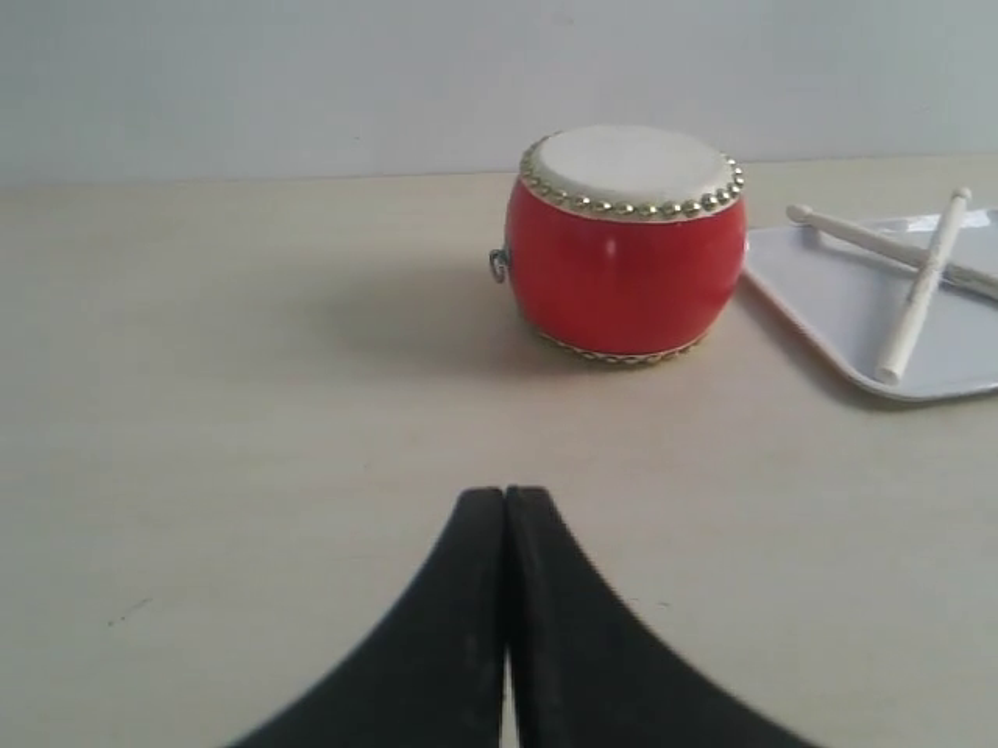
For the shortest reach from an image edge to the drumstick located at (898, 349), should the arm enter from the right or left edge?
right

Is the drum the wrong answer to 'which is more to the right in this image, the drum or the drumstick?'
yes

After spinning the image half a turn, is the white tray located at (836, 289) on the left-hand side?
yes

